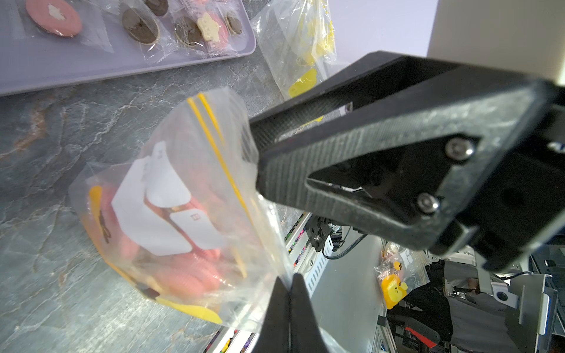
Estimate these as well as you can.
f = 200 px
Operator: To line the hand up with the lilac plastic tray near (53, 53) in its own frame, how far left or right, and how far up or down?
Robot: 19.3 cm left, 9.7 cm up
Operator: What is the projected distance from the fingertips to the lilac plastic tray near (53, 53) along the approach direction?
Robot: ~12.9 cm
